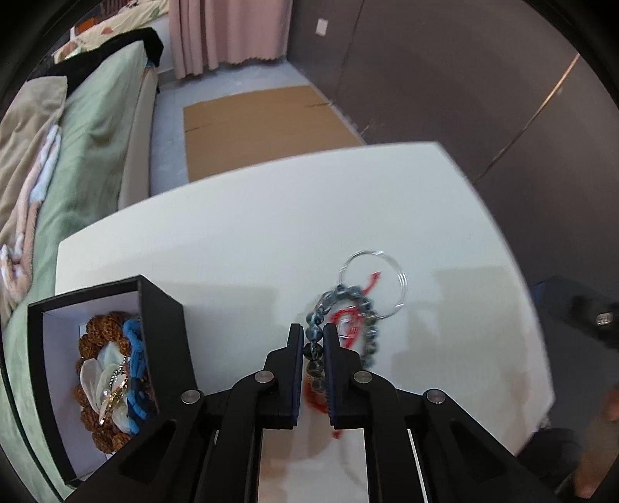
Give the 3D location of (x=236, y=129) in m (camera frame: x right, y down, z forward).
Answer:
(-0.301, -0.564, 0.811)

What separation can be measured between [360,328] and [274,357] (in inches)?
2.96

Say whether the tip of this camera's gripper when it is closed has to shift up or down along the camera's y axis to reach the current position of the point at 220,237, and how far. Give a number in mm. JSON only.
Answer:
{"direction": "up", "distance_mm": 57}

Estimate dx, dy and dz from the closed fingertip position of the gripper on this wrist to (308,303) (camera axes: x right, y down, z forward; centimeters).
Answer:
(-0.2, -1.2, 2.4)

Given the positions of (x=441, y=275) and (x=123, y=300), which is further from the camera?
(x=441, y=275)

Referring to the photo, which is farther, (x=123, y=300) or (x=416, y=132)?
(x=416, y=132)

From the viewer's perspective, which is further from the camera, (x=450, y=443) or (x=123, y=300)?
(x=123, y=300)

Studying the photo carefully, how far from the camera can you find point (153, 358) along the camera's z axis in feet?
0.26

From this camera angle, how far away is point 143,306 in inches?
3.29

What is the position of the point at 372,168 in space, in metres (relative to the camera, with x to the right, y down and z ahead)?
(0.058, -0.094, 0.206)

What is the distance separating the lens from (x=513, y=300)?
0.18m

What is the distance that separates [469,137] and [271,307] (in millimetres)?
644

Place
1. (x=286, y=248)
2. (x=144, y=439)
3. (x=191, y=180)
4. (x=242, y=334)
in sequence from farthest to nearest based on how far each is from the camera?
(x=191, y=180)
(x=286, y=248)
(x=242, y=334)
(x=144, y=439)

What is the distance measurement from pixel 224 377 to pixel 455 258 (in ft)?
0.67

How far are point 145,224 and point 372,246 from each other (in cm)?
18.2

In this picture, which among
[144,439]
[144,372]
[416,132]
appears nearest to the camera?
[144,439]

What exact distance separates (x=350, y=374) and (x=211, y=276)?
113 mm

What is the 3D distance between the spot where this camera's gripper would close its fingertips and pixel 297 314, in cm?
2.3

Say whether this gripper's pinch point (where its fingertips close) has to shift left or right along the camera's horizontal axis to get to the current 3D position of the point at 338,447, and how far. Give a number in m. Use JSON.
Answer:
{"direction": "right", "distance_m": 0.018}

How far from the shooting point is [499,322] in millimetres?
167

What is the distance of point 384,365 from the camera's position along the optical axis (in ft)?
0.48

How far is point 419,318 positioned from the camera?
160 mm

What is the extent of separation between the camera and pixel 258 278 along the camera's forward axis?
0.509 feet

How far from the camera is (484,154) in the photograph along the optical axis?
429 millimetres

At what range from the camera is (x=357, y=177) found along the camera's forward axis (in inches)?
7.83

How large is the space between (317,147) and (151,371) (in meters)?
0.90

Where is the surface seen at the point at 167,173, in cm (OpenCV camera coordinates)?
(-51.8, -34.6, 69.8)
